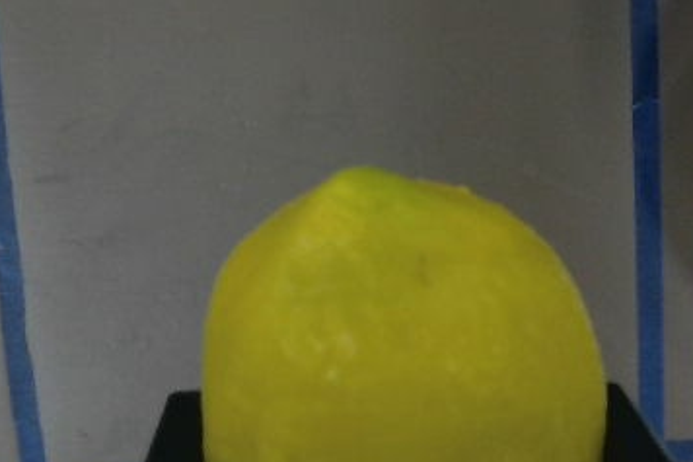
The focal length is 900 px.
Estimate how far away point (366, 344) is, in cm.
13.6
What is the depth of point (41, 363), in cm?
34.4
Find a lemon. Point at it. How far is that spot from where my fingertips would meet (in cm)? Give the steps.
Where the fingertips would meet: pixel (392, 434), depth ≈ 16.0 cm
Lemon: pixel (405, 392), depth ≈ 13.2 cm
Ahead = object depth − fingertip depth = 13.2 − 16.0 = -2.8 cm
Right of the fingertips ≈ 0.0 cm
Down from the fingertips ≈ -1.6 cm
Distance = √(ahead² + right² + down²) = √((-2.8)² + 0.0² + (-1.6)²) = 3.2 cm
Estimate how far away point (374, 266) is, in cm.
14.4
